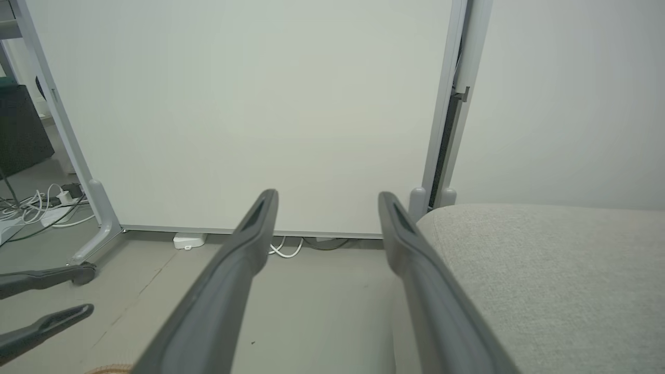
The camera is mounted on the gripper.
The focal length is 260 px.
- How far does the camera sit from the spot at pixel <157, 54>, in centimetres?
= 57.7
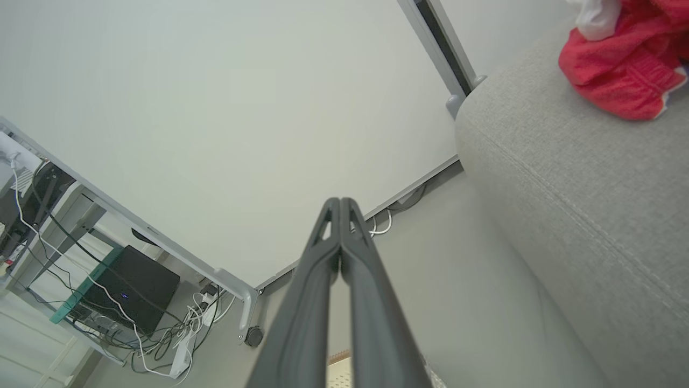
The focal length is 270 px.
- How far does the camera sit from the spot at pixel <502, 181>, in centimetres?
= 31.2
